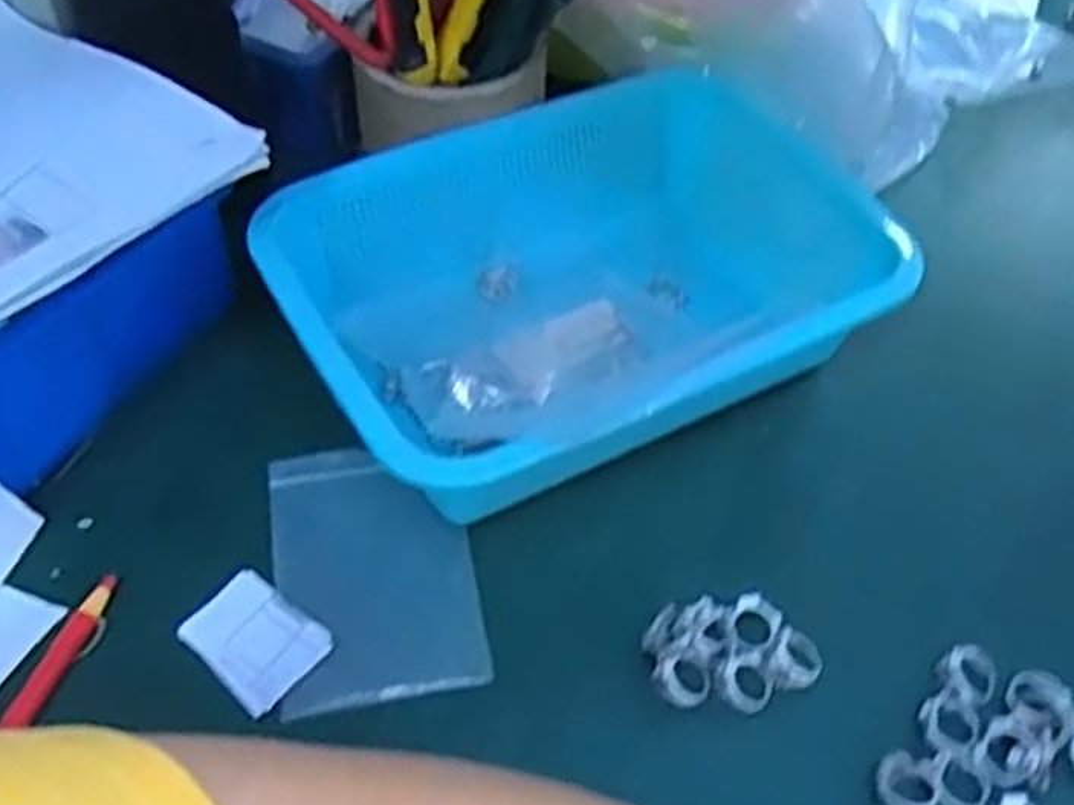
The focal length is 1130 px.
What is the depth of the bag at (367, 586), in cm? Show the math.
Endpoints: (359, 449), (359, 708)
Real size ≈ 10.8 cm
Size in pixels = 708 − 449 = 259 px
Depth = focal length × real size ÷ size in pixels = 1130 × 10.8 ÷ 259 = 47.1 cm
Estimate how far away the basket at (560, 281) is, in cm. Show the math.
Endpoints: (331, 395), (839, 166)
Real size ≈ 26.6 cm
Size in pixels = √((839 − 331)² + (395 − 166)²) = 557 px
Depth = focal length × real size ÷ size in pixels = 1130 × 26.6 ÷ 557 = 54.0 cm
